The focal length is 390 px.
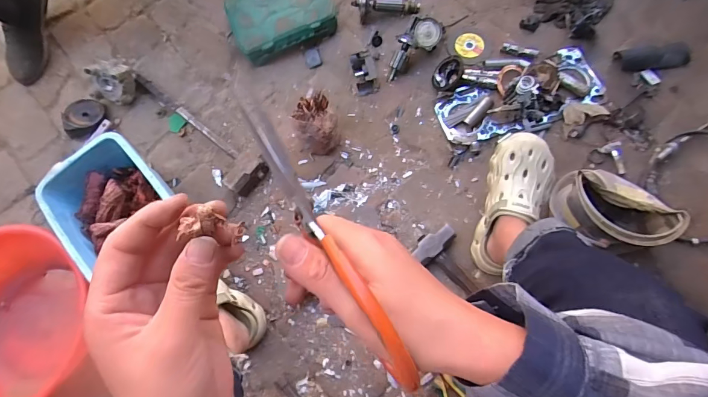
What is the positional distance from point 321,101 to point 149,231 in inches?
22.92

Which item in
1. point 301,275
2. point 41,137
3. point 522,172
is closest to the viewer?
point 301,275

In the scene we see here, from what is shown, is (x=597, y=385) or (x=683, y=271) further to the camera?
(x=683, y=271)

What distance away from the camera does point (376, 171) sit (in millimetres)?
815

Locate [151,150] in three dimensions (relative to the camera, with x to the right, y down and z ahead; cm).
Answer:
(-46.1, -10.8, 88.5)

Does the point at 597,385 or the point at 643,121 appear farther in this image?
the point at 643,121

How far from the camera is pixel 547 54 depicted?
2.633 ft

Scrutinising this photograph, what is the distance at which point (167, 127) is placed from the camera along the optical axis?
2.872ft

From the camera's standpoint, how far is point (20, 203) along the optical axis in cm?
88.9

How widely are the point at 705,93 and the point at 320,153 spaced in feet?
2.389

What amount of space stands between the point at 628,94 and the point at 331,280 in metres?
0.795

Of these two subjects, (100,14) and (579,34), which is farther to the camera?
(100,14)

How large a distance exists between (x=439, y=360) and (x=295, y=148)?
701 mm

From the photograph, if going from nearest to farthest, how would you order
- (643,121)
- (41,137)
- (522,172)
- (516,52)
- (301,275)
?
(301,275)
(522,172)
(643,121)
(516,52)
(41,137)

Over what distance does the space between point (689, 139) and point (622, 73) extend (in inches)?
6.66

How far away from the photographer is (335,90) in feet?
2.829

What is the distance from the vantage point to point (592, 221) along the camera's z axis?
597mm

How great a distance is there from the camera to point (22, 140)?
929 millimetres

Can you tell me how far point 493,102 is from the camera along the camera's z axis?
0.787m

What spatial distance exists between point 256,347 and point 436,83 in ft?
2.130

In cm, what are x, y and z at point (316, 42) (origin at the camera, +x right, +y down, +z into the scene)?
(-8.7, -36.2, 90.3)

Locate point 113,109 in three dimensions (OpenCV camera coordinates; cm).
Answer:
(-56.0, -20.7, 90.8)

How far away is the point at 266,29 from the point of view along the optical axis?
857mm
